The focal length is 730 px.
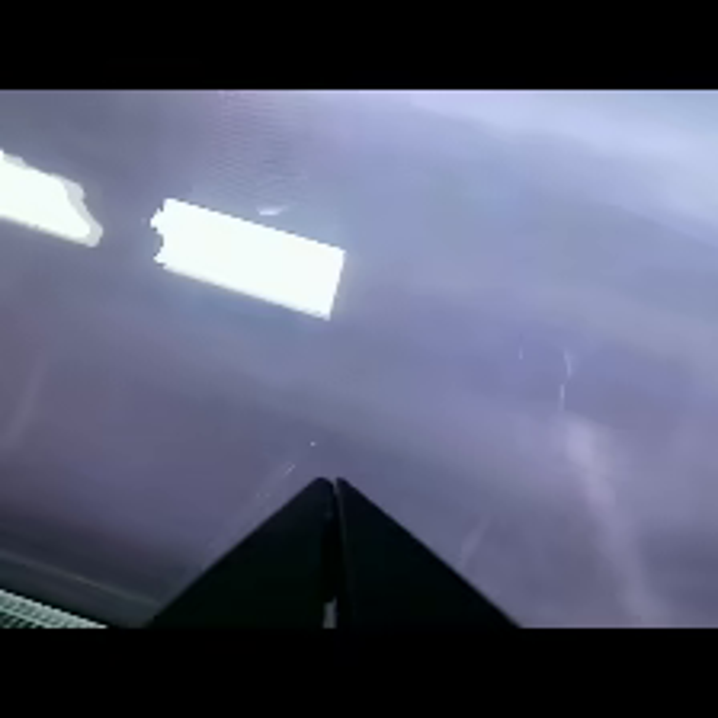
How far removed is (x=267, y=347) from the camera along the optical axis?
1.087 ft

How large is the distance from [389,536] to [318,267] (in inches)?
8.02

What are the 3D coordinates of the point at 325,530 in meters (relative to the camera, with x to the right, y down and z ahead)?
(0.003, 0.025, 0.137)

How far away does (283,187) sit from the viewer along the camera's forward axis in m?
0.313

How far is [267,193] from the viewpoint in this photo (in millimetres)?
315

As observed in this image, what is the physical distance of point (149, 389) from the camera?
350mm

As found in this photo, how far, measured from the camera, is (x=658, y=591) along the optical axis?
12.48 inches

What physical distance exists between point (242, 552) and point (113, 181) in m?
0.253

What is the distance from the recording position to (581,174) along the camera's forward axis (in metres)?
0.285

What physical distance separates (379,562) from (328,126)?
0.753 ft

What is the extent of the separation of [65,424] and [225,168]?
15.0cm

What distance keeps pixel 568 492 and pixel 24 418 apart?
0.863 feet

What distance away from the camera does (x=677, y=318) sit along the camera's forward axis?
0.290 metres

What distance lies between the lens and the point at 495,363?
0.310m

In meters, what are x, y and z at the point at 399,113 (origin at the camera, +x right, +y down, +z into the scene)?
(0.035, -0.114, 0.295)

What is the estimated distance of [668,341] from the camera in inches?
11.51

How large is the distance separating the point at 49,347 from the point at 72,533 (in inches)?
3.85

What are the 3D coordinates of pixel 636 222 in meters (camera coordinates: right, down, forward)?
(0.125, -0.068, 0.285)
